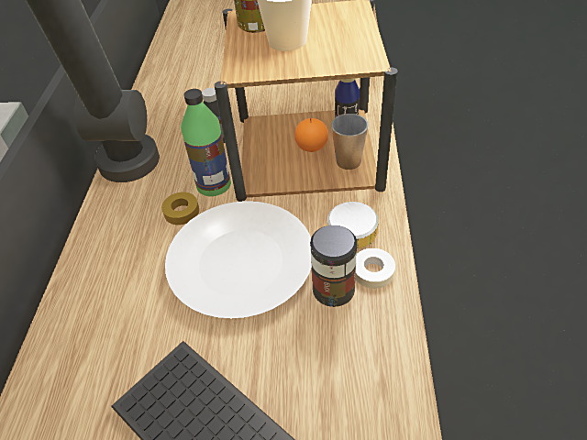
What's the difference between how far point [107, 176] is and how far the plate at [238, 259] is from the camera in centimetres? 14.6 cm
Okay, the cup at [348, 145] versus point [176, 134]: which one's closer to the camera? the cup at [348, 145]
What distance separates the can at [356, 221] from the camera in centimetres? 87.5 cm
